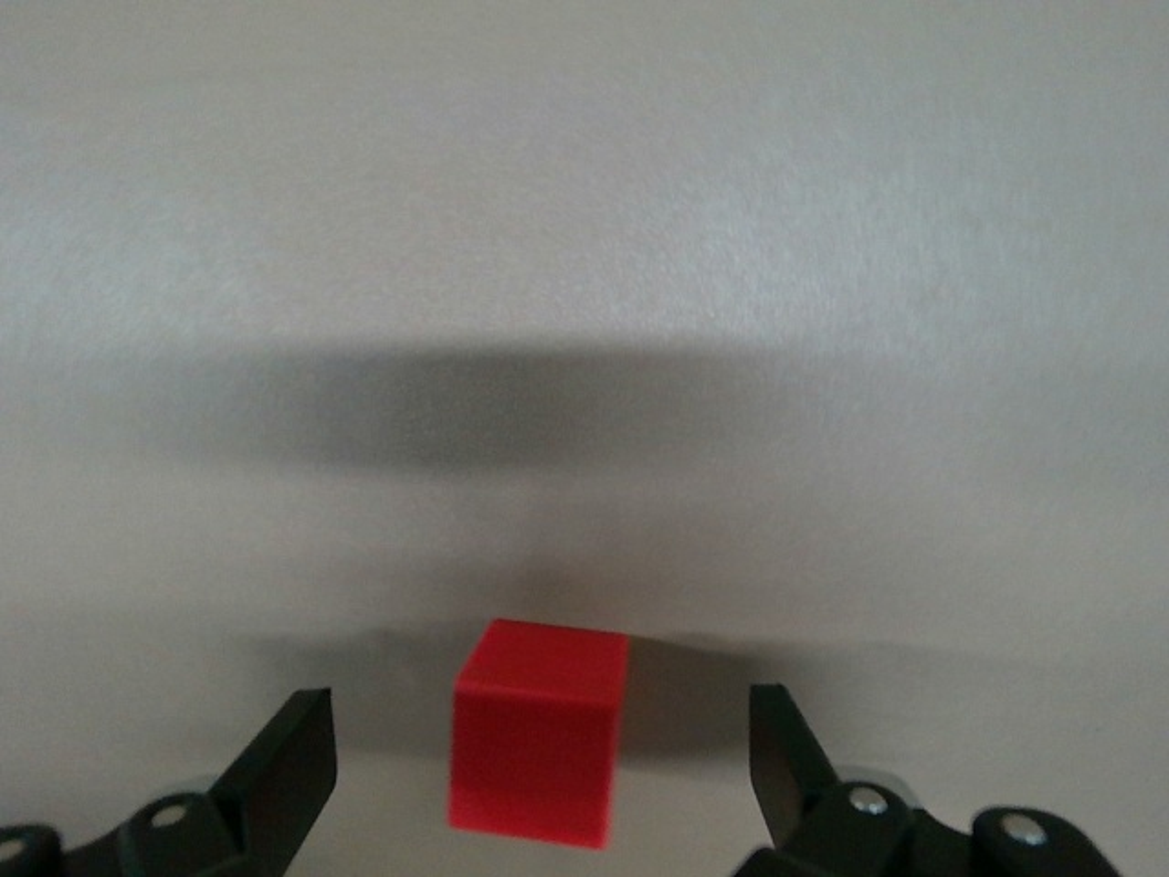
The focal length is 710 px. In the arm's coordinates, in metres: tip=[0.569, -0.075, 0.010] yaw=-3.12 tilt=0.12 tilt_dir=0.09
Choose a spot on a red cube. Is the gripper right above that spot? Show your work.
Red cube: at (541, 757)
Spot straight below the gripper: (542, 698)
Offset right in the image ≈ 0.004 m
Offset up in the image ≈ -0.001 m
Image right, in the arm's axes = (cos(yaw), sin(yaw)) = (cos(-3.12), sin(-3.12)) = (-1.000, -0.022)
Image up, in the arm's axes = (-sin(yaw), cos(yaw)) = (0.022, -1.000)
Move = offset right × image right + offset up × image up = 0.004 × (-1.000, -0.022) + (-0.001) × (0.022, -1.000) = (-0.004, 0.001) m
New position = tip + move = (0.569, -0.075) + (-0.004, 0.001) = (0.565, -0.074) m
Length of the move = √((-0.004)² + 0.001²) = 0.004 m
Lined up (within 0.02 m)? 0.004 < 0.02, so yes
